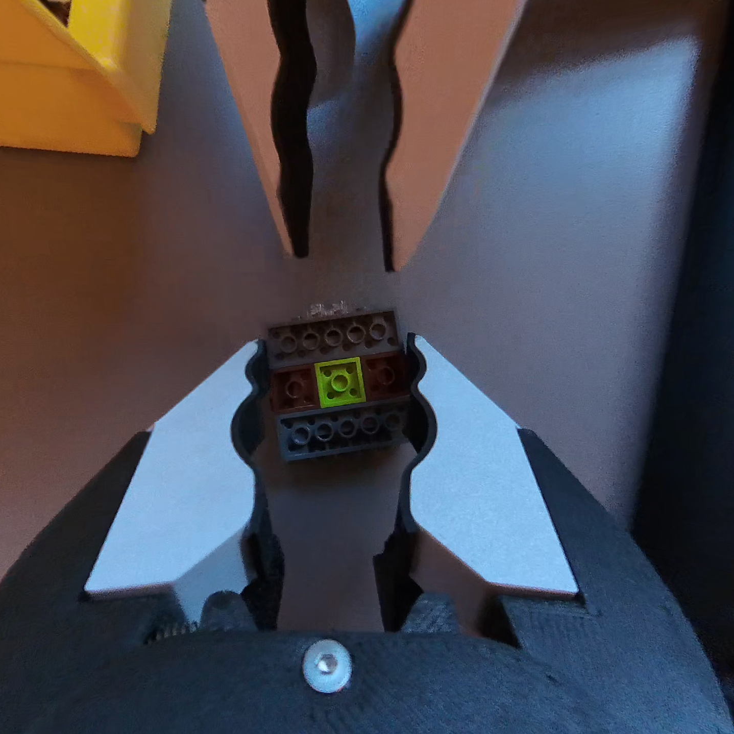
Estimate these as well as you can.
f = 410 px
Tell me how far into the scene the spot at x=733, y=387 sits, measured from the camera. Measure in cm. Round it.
14
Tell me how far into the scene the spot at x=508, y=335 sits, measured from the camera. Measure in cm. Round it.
16
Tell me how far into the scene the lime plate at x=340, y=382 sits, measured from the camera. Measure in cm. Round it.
14
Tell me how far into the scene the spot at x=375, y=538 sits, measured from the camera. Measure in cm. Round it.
15
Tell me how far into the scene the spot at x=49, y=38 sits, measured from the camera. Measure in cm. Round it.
10
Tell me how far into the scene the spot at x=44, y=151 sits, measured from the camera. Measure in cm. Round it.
16
